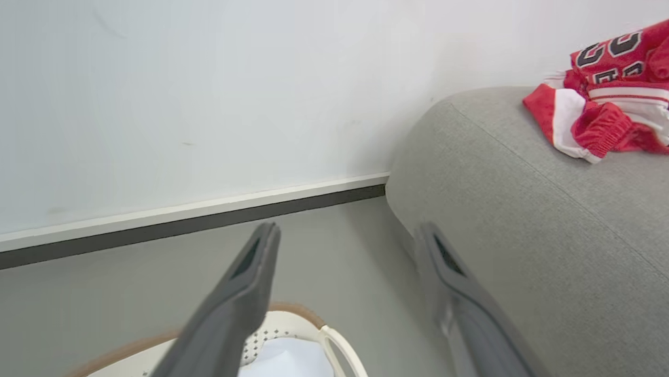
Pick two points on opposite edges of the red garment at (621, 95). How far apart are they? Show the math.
True size ~ 14.8 cm
Edges: (604, 41), (639, 149)
Size in the image = sqrt((639 - 604)**2 + (149 - 41)**2) = 114 px
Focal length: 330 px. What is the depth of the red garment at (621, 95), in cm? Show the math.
Depth = focal length * true size / size in the image = 330 * 14.8 / 114 = 42.8 cm
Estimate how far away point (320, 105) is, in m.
0.586
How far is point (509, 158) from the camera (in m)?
0.434
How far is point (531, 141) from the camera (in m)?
0.436
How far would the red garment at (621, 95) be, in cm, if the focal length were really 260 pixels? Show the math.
Depth = focal length * true size / size in the image = 260 * 14.8 / 114 = 33.8 cm
